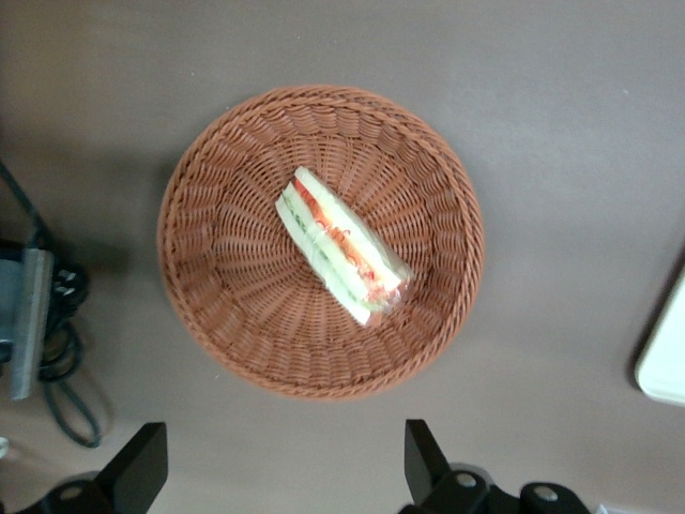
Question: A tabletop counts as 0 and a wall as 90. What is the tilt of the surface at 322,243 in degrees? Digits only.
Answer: 43

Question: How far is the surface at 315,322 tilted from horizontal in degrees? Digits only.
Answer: 4

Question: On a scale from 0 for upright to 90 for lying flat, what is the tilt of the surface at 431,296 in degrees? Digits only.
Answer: 28

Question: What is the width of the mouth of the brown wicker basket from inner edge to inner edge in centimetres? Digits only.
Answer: 27

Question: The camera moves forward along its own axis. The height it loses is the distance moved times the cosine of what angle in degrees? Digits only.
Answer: 16

